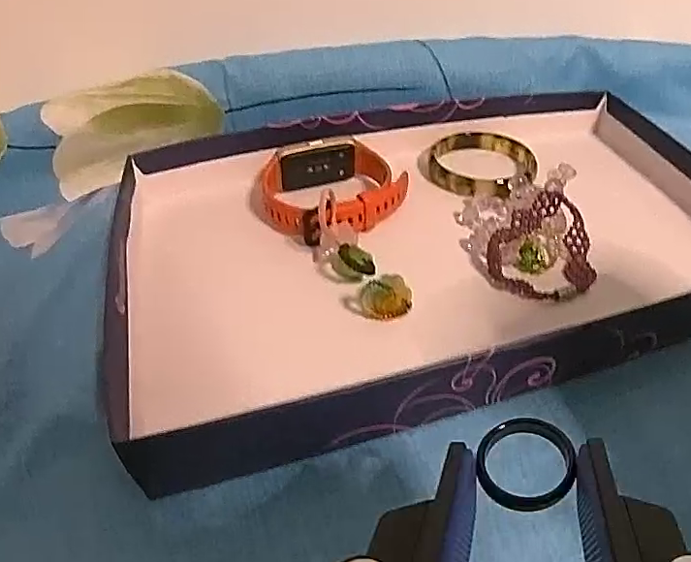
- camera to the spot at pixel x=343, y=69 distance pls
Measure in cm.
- Roughly 37.5 cm.
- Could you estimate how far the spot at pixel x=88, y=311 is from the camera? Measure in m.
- Roughly 0.256 m.
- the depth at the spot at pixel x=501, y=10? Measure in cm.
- Roughly 38.6 cm.
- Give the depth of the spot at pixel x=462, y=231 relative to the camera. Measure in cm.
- Roughly 28.3 cm.
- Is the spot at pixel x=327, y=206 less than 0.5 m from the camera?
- Yep.
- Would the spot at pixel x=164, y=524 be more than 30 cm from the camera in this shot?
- Nope.
